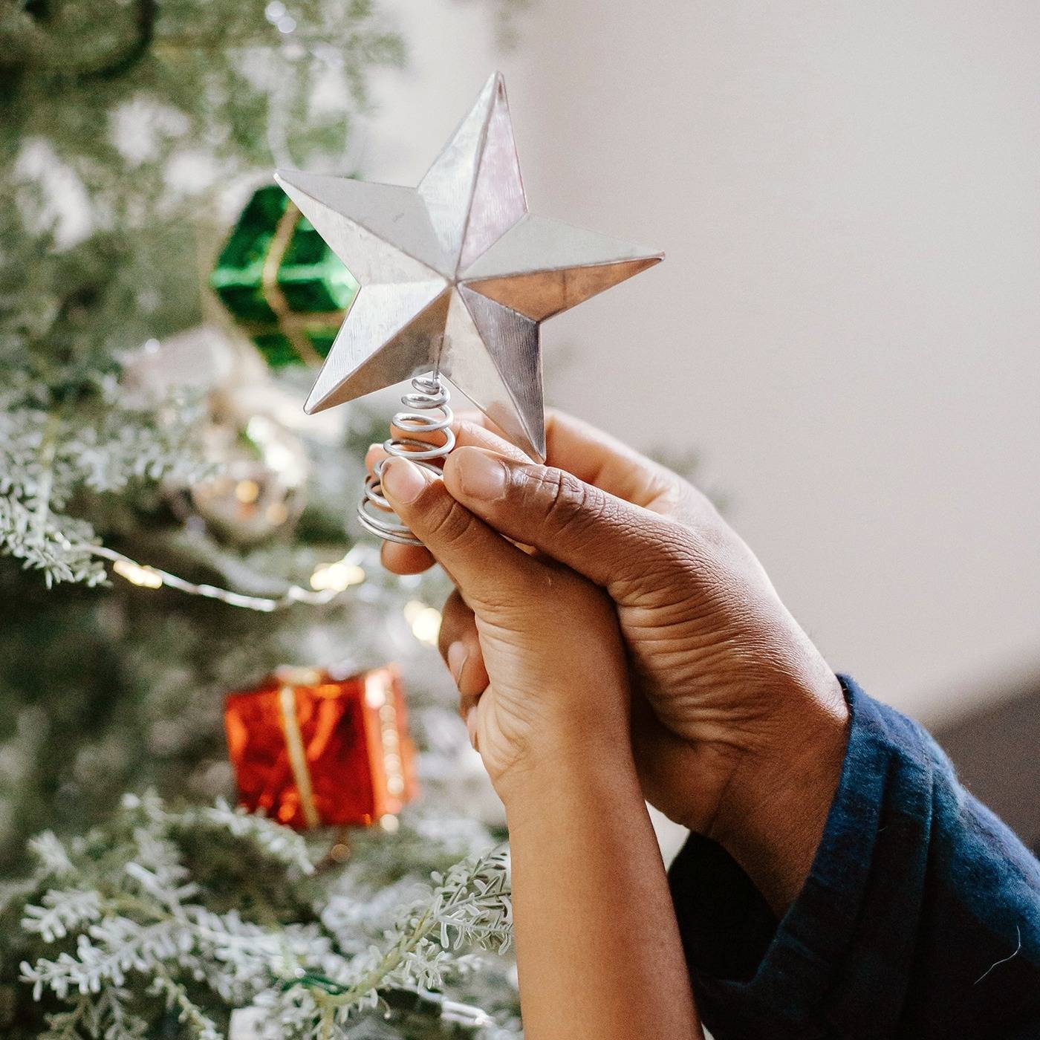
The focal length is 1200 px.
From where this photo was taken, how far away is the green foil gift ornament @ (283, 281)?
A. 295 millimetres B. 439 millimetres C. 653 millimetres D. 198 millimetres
B. 439 millimetres
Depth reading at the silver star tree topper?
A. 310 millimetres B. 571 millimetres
A. 310 millimetres
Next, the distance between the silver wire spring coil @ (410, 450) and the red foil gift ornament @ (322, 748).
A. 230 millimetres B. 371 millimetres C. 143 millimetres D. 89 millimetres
C. 143 millimetres
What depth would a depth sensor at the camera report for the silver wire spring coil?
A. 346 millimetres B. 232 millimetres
A. 346 millimetres
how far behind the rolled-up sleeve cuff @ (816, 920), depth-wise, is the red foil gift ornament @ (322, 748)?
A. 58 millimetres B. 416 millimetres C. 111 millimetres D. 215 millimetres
C. 111 millimetres
